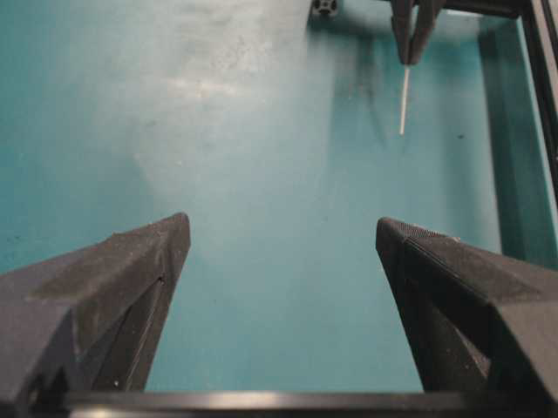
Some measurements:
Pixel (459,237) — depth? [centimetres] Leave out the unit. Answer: 31.9
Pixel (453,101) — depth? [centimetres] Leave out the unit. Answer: 38.8
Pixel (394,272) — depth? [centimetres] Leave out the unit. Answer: 14.7
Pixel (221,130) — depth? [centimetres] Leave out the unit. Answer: 36.3
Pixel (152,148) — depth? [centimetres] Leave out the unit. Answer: 35.1
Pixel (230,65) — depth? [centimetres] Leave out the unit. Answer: 40.2
